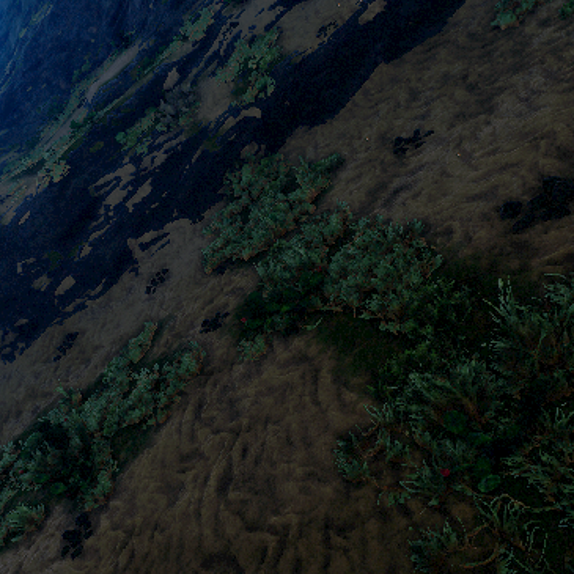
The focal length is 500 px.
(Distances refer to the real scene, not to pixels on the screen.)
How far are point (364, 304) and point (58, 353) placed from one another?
27.7 feet

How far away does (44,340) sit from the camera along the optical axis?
11772 mm

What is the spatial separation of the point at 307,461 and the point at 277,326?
2.07 metres

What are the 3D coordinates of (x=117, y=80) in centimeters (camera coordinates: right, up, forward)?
(-604, 726, 1729)

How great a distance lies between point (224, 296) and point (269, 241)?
1152 mm

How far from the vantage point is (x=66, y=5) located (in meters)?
24.6

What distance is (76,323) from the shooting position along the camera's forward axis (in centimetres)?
1147

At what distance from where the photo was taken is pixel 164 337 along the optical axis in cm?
816

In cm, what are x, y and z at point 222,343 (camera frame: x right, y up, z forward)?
(-86, -74, 649)

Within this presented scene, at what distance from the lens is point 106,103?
17093 mm

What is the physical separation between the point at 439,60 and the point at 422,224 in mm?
4696

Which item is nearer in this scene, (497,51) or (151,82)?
(497,51)

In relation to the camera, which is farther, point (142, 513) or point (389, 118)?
point (389, 118)

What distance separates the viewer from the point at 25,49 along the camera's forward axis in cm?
2596

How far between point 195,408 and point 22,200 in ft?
40.4

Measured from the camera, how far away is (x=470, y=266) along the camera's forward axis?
14.4ft

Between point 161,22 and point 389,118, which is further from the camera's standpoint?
point 161,22

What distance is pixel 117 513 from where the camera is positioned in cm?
516

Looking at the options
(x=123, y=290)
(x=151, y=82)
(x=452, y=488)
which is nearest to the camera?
(x=452, y=488)

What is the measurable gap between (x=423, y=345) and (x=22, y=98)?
89.0ft

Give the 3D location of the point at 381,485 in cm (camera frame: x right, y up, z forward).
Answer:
(60, -129, 333)

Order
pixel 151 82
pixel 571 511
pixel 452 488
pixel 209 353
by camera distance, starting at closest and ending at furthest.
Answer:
1. pixel 571 511
2. pixel 452 488
3. pixel 209 353
4. pixel 151 82

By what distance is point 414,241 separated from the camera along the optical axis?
16.7 feet
